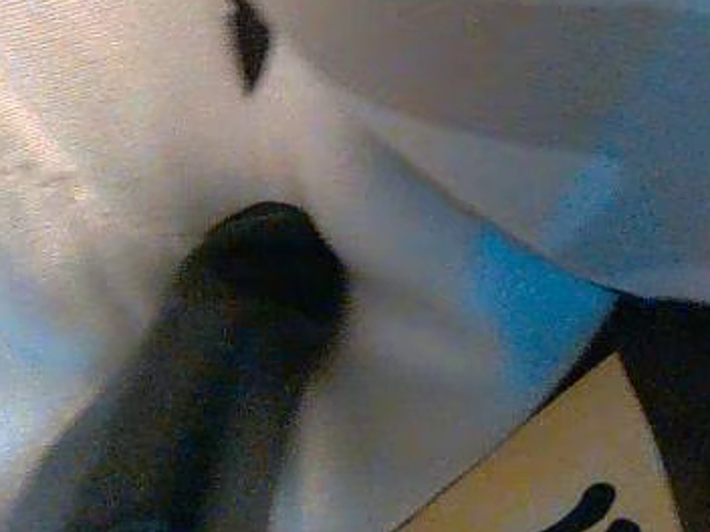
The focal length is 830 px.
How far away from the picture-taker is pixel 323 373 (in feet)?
0.316

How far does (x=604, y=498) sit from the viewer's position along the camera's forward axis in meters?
0.111

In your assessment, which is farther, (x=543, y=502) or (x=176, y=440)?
(x=543, y=502)

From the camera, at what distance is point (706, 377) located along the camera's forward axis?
0.235 ft

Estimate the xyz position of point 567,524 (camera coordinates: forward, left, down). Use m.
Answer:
(0.114, -0.029, 0.035)

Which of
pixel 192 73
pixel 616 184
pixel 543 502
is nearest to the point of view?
pixel 616 184

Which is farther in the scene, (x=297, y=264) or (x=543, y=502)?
(x=543, y=502)

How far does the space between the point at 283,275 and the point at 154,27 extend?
0.027 metres

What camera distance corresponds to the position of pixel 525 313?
0.277 ft

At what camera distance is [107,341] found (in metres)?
0.091

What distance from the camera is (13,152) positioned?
0.080 metres

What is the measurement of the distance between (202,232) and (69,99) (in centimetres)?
2.0

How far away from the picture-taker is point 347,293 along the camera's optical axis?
0.291 feet

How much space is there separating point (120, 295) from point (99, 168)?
0.048ft

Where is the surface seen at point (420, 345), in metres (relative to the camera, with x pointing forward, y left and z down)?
(0.090, -0.007, 0.009)

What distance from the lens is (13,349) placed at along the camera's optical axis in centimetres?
8.7

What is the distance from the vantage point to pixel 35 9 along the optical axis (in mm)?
74

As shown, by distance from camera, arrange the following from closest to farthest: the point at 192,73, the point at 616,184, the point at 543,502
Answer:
the point at 616,184, the point at 192,73, the point at 543,502

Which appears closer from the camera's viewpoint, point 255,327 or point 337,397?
point 255,327

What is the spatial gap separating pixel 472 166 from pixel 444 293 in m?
0.025

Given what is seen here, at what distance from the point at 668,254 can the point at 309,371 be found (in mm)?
43

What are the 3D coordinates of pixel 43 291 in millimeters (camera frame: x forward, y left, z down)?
(86, 32, 2)
